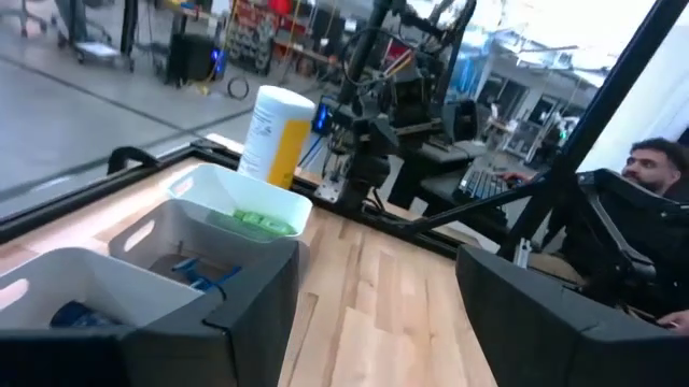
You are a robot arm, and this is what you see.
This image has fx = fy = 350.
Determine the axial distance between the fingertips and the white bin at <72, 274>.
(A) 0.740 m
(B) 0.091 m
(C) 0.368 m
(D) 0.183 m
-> (D) 0.183 m
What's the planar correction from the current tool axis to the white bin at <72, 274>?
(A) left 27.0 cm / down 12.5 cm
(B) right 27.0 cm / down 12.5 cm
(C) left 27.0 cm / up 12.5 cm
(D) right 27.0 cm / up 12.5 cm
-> (A) left 27.0 cm / down 12.5 cm
